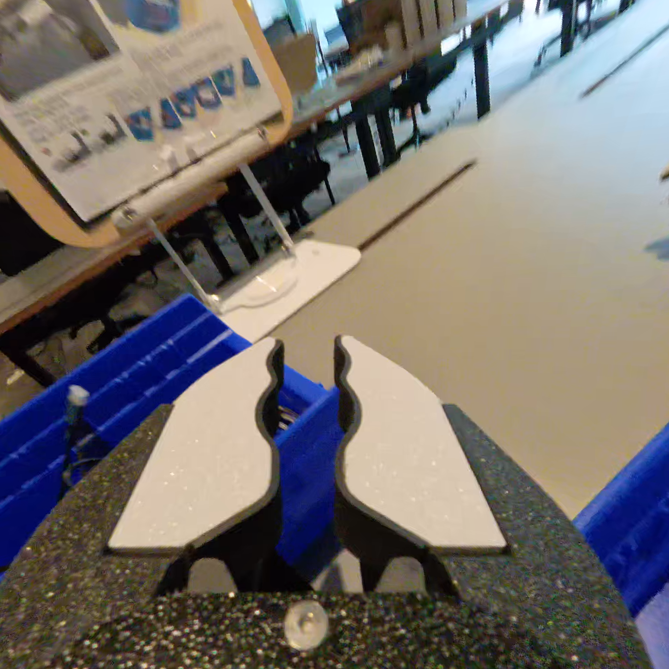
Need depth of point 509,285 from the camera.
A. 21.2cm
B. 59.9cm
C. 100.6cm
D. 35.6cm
D
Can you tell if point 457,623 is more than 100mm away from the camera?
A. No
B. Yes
A
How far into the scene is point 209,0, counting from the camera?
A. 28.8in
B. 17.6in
B
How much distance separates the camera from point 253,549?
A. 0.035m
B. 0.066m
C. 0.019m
B
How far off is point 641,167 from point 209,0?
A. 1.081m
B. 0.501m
B
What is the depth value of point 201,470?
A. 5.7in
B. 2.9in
B
